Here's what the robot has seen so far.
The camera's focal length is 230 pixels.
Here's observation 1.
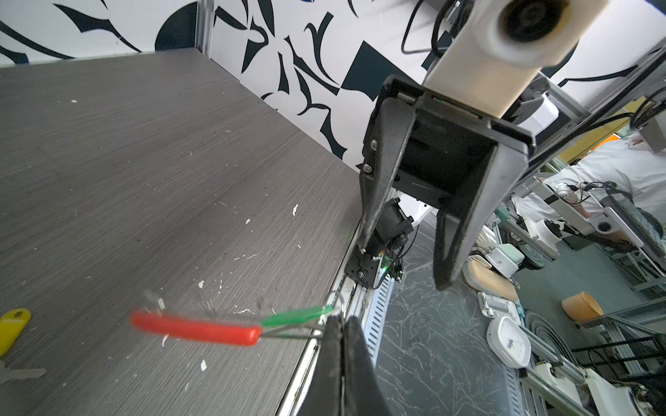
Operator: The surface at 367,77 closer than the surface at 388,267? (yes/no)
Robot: No
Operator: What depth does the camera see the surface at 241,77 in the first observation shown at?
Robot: 809 millimeters
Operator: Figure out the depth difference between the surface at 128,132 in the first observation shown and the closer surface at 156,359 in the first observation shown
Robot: 166 millimeters
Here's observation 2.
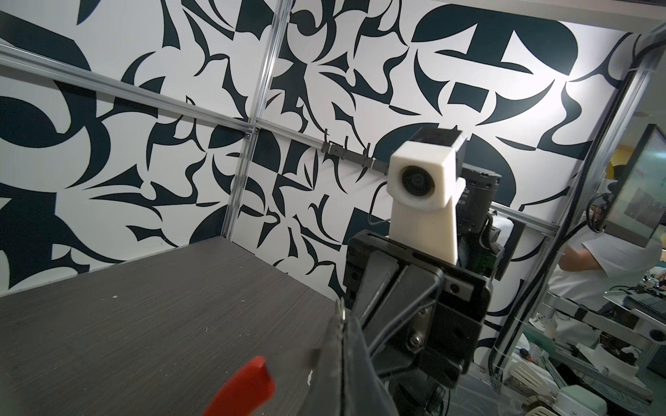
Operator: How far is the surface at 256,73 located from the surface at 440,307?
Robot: 925 millimeters
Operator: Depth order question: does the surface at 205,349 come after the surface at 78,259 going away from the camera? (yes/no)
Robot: No
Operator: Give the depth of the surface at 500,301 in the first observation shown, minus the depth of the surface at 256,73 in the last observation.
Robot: -186 millimeters
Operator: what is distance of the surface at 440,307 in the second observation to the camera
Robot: 155 millimeters
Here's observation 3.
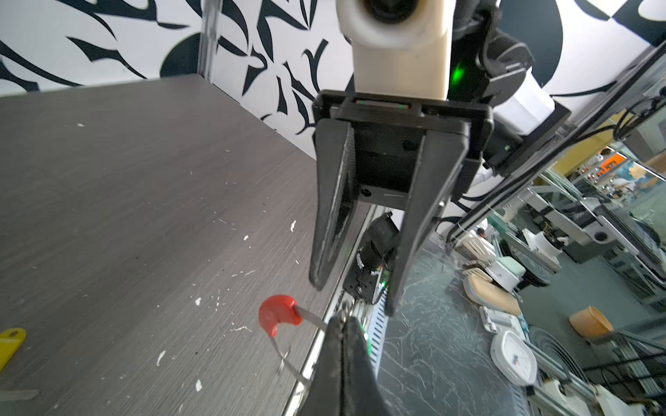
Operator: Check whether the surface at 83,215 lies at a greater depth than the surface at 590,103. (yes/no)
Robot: No
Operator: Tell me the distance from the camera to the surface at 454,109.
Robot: 129 millimeters
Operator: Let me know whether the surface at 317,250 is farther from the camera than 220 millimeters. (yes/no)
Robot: No
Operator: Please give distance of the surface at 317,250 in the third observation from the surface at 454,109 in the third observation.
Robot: 103 millimeters
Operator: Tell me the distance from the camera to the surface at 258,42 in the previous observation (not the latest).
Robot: 803 millimeters
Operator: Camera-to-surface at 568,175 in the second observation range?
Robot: 616 millimeters
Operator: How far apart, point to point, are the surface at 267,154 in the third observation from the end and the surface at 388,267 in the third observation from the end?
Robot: 405 millimeters
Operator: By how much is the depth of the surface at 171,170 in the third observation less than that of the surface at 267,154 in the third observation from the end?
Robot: 119 millimeters
